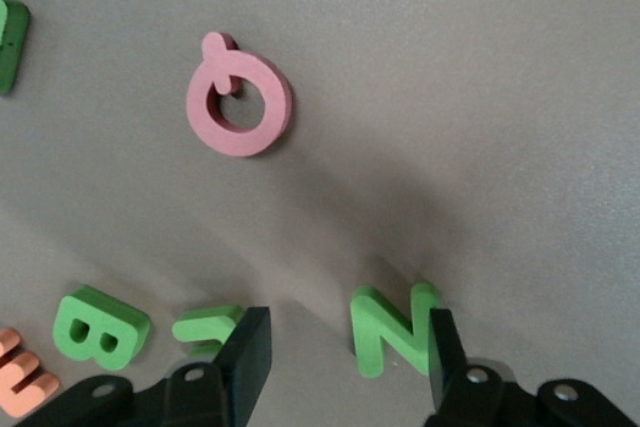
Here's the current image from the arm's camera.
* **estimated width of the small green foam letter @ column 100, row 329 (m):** 0.03
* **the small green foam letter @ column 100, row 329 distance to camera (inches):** 7
